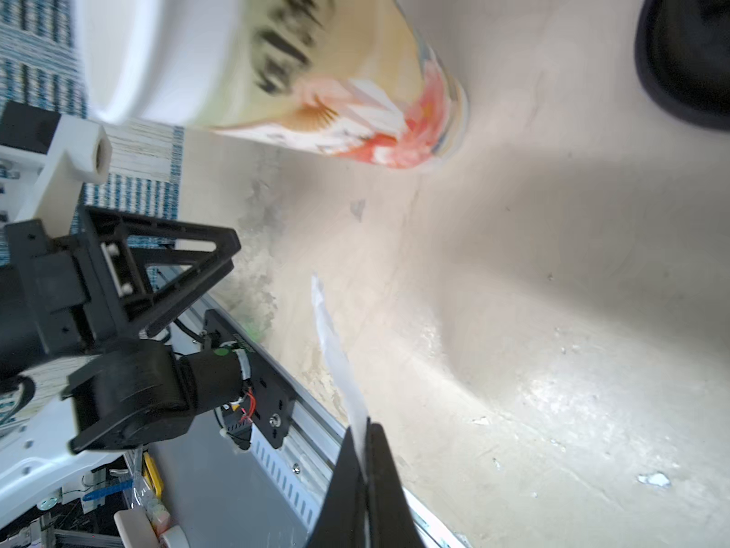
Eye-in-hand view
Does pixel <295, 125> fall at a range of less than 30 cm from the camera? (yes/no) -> Yes
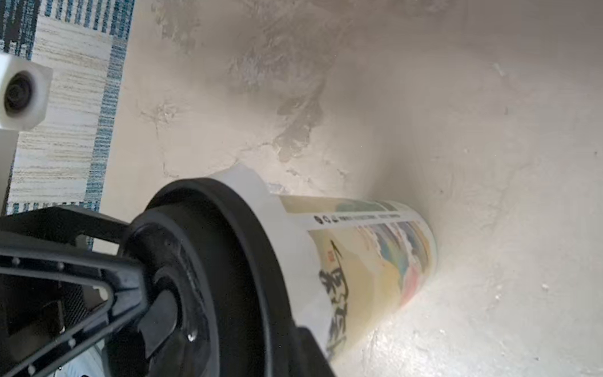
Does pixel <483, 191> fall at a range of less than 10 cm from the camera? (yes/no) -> No
